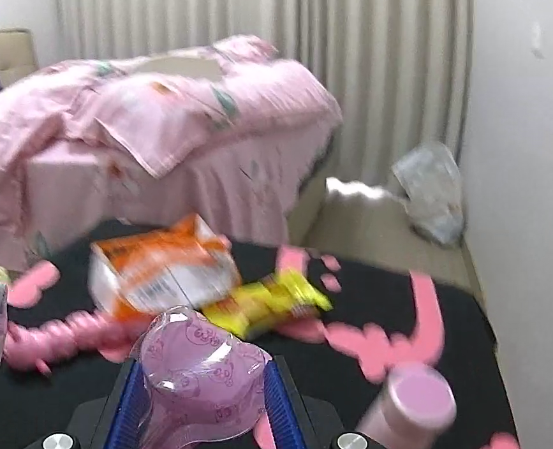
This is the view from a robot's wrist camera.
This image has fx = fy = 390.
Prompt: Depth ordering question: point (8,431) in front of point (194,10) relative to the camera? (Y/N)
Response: Y.

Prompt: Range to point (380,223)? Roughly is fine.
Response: Approx. 1.9 m.

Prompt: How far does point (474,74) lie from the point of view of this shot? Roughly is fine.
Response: Approx. 1.8 m.

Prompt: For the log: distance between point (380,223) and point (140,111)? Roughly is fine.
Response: Approx. 1.6 m.

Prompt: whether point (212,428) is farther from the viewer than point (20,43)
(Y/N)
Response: N.

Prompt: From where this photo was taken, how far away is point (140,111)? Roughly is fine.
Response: Approx. 0.6 m.

